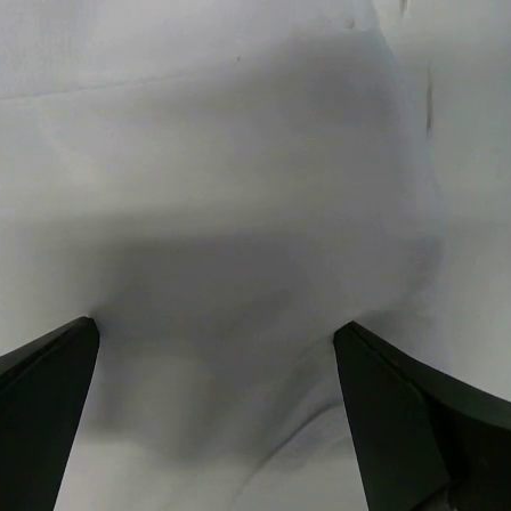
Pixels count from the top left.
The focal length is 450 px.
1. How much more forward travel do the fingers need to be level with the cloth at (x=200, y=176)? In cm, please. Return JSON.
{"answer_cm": 2.2}
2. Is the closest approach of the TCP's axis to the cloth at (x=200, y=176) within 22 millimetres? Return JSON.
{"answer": false}
